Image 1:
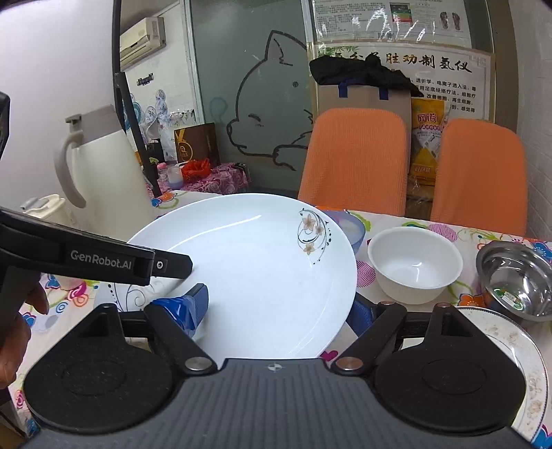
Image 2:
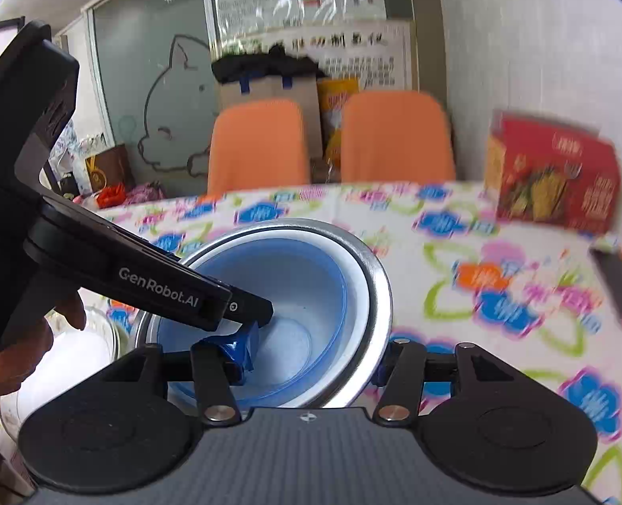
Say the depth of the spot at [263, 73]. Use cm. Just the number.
103.3
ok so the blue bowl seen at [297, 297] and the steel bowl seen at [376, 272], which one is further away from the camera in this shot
blue bowl
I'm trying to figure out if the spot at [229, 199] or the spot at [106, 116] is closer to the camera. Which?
spot at [229, 199]
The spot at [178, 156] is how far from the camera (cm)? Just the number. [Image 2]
152.3
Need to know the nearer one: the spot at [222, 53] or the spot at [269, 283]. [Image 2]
spot at [269, 283]
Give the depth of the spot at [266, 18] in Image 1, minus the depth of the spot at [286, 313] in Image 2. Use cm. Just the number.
94.9
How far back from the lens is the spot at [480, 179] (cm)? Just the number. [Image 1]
62.3
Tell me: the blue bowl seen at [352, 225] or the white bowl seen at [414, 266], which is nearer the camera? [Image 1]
white bowl
